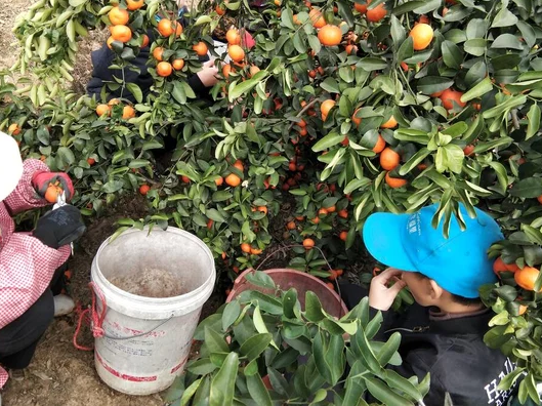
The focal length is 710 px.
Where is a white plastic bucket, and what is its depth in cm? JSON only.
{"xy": [149, 321], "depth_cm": 168.8}
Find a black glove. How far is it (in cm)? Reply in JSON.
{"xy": [59, 227], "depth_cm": 165.9}
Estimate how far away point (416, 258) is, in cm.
150.0
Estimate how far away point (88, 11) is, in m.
1.580
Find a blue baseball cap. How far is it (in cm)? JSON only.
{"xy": [434, 248], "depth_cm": 145.1}
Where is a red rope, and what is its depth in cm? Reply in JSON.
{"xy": [92, 320], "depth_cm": 175.3}
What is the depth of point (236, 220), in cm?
186.6
